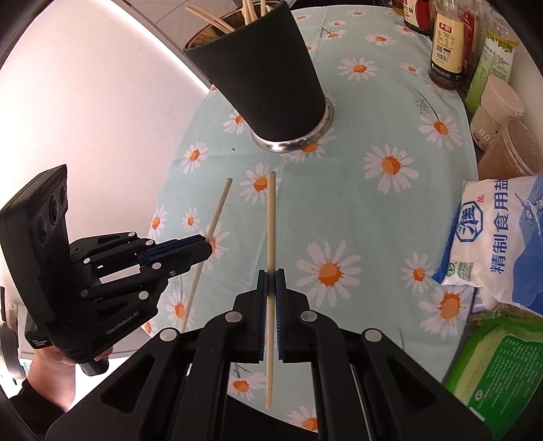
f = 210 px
- proximity winner pixel x=201, y=94 vs pixel x=141, y=98: Pixel x=141, y=98
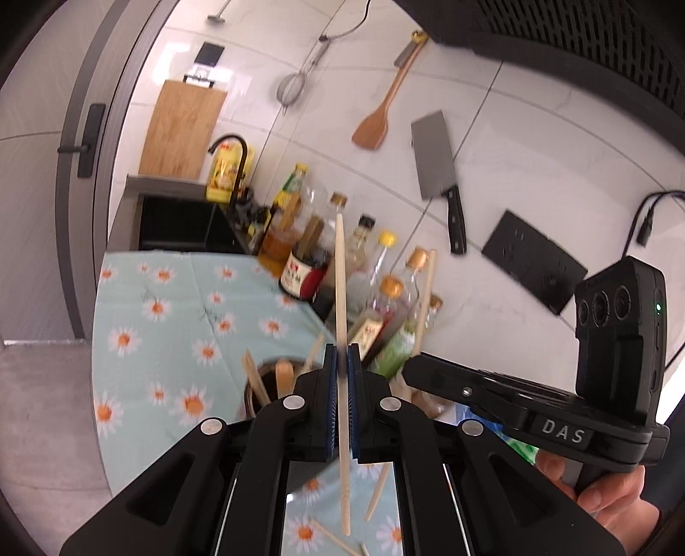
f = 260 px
- proximity winner pixel x=435, y=384 vs pixel x=238, y=202: Pixel x=435, y=384
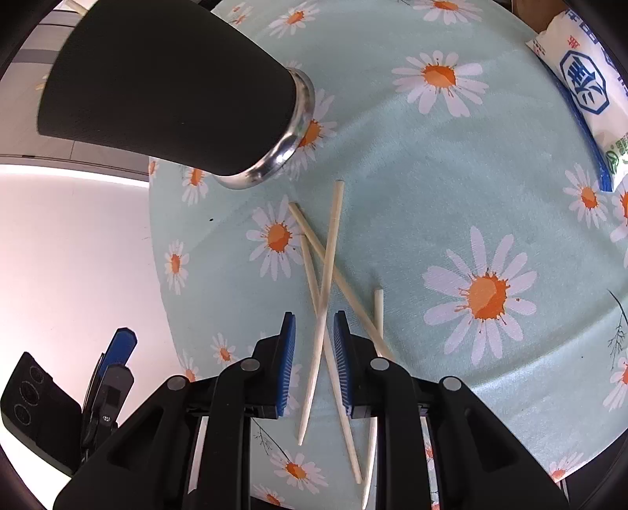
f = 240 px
- proximity winner pixel x=317, y=430 vs pixel x=106, y=294: Pixel x=317, y=430
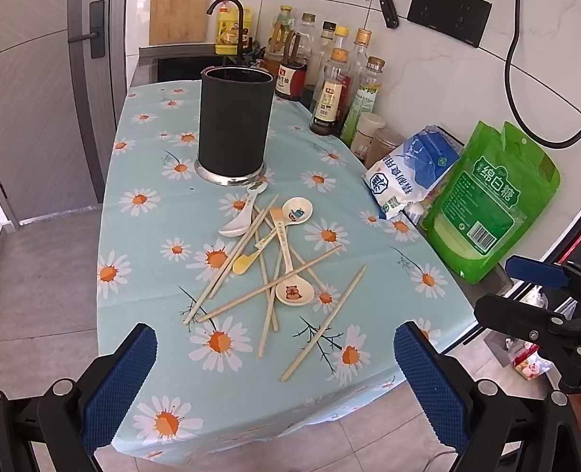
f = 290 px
- proximity winner pixel x=493, y=189 vs pixel x=305, y=343: Pixel x=305, y=343
